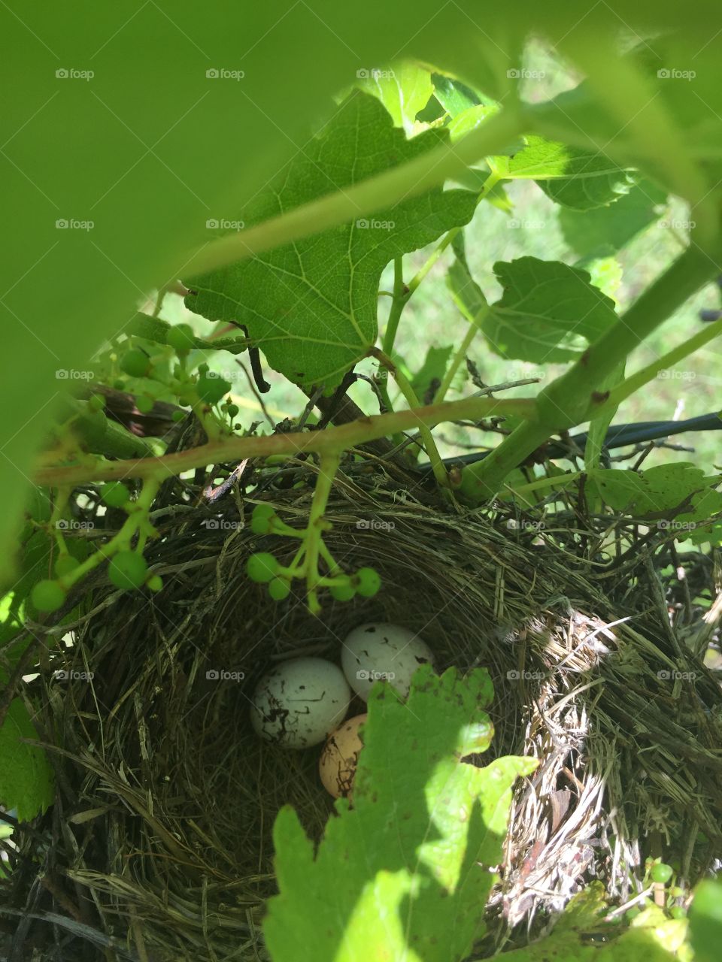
Can you measure the white egg near [299, 703] to the spot at pixel [611, 633]?
=> About 8.1 centimeters, straight-line.
Compute the depth of the white egg near [299, 703] in camera coordinates.
=> The depth is 26.2 centimeters.
what depth is the tan egg near [341, 757] at
=> Approximately 25.8 centimeters.
If I drew a straight line from the spot at pixel [371, 500] to the tan egg near [341, 757], how long would it be?
=> Around 6.9 centimeters.
